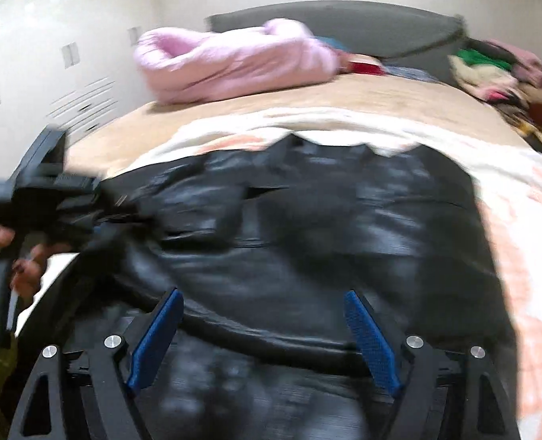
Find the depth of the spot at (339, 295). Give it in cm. 16.8
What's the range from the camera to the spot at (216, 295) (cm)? 17.9
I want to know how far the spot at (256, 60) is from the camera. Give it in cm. 77.6
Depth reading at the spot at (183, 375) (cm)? 13.4
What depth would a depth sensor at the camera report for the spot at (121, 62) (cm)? 167.0
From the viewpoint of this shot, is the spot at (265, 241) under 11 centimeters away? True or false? False
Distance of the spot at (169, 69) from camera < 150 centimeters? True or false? True
